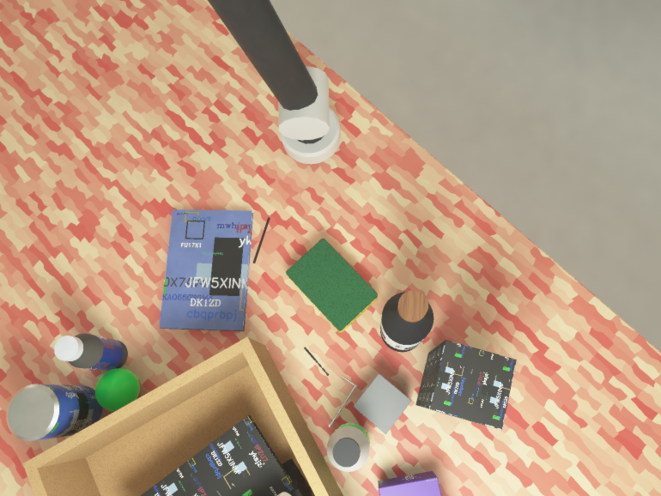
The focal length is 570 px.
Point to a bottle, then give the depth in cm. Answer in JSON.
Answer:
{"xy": [406, 321], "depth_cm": 59.0}

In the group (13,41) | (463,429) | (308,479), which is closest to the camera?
(308,479)

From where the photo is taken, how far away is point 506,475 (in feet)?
2.421

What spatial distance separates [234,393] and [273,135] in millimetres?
391

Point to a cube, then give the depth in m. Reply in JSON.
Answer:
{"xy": [382, 403], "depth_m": 0.720}

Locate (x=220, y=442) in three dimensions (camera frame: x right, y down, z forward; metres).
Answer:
(-0.135, 0.237, 0.694)

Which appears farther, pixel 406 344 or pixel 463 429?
pixel 463 429

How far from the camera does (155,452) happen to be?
2.536 ft

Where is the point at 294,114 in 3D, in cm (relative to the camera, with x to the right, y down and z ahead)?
(-4.6, -17.3, 73.4)

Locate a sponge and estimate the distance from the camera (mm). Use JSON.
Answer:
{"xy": [332, 285], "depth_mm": 787}

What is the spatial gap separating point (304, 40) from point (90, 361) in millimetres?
1245

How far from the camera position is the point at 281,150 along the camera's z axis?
875 mm

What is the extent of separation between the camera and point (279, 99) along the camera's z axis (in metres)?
0.717

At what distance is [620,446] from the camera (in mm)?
737

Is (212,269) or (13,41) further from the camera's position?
(13,41)

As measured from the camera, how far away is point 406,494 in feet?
2.249

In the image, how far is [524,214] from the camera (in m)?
1.502

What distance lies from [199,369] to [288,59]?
1.237 ft

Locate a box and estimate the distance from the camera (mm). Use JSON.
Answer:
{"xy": [467, 384], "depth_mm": 585}

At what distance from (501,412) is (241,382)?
0.365 metres

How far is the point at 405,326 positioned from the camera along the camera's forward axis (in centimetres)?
61.9
